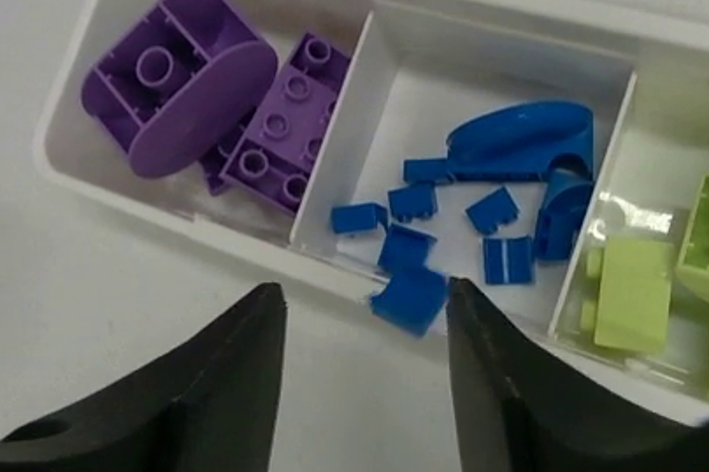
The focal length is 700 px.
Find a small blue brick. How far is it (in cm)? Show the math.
Location: (411, 302)
Edge pixels: (395, 323), (424, 269)
Span in the image = √((424 - 395)² + (323 - 269)²) = 61 px
True span ≈ 1.7 cm
Distance = focal length × true span / span in the image = 700 × 1.7 / 61 = 19.5 cm
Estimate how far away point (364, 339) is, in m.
0.256
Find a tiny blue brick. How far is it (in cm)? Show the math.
Location: (497, 209)
Edge pixels: (473, 223), (513, 201)
Span in the image = √((513 - 473)² + (223 - 201)²) = 46 px
True span ≈ 1.5 cm
Distance = focal length × true span / span in the image = 700 × 1.5 / 46 = 22.8 cm
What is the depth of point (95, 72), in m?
0.224
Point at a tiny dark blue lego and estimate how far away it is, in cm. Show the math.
Location: (364, 218)
Edge pixels: (330, 221), (386, 214)
Span in the image = √((386 - 330)² + (221 - 214)²) = 56 px
True span ≈ 2.0 cm
Distance = focal length × true span / span in the image = 700 × 2.0 / 56 = 25.0 cm
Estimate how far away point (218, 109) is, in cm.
23.3
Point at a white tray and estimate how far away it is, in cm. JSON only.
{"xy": [450, 48], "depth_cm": 24.0}
